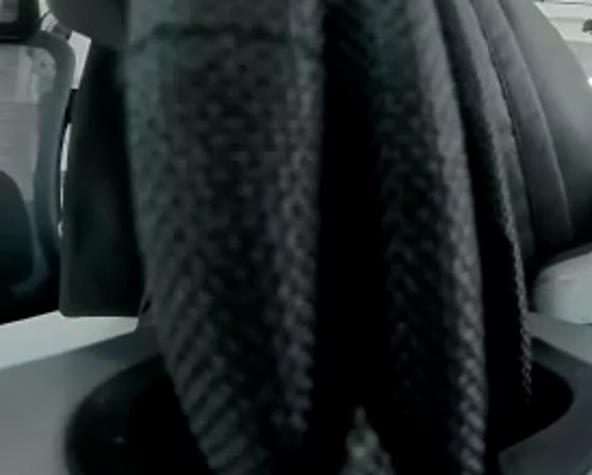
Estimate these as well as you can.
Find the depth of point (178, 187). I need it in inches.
approx. 2.7 inches
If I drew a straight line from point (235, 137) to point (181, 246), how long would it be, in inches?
approx. 1.0 inches
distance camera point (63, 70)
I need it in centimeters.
approx. 54.3 centimeters
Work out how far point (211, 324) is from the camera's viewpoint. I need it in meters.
approx. 0.071 meters
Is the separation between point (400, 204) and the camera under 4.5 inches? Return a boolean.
true
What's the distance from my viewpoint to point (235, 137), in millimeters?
approx. 65 millimeters
